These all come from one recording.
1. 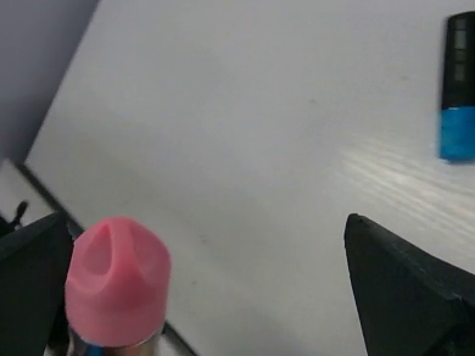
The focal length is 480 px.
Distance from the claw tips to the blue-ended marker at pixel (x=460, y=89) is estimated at 24 cm.
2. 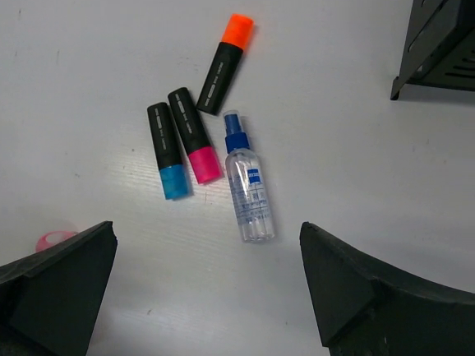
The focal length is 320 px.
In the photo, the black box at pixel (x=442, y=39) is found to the right of the gripper.
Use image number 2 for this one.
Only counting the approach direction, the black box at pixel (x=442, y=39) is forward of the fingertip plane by 12 cm.
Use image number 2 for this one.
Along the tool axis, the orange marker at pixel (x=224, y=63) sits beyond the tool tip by 23 cm.
